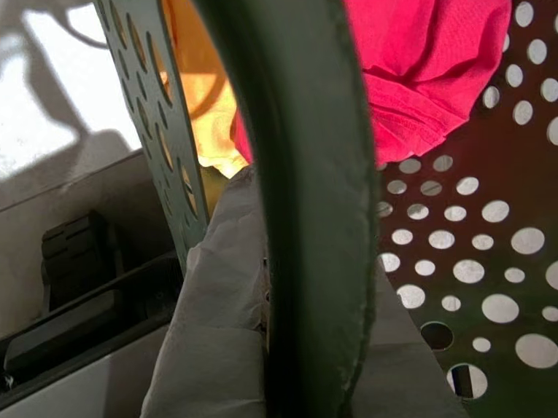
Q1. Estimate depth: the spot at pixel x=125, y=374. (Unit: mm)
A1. 324 mm

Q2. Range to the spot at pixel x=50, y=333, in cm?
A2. 34.0 cm

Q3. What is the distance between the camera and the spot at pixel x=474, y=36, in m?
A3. 0.293 m

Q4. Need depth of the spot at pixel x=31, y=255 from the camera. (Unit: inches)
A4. 21.4 in

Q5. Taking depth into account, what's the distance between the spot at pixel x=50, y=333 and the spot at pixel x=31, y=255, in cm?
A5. 24.2 cm

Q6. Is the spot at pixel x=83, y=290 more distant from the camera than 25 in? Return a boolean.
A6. false

